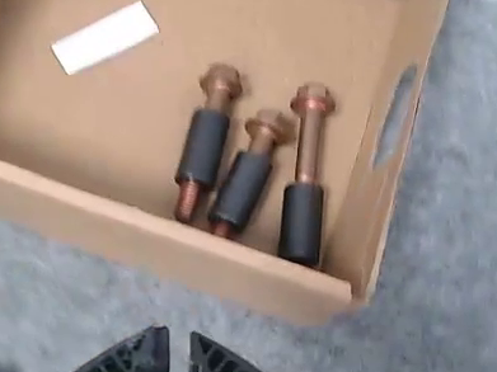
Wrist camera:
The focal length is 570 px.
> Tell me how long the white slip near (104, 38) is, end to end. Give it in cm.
around 5.1 centimetres
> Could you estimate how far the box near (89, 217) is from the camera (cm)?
around 19.8 centimetres
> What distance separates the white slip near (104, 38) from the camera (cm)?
around 27.9 centimetres
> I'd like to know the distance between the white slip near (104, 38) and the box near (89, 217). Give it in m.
around 0.122 metres
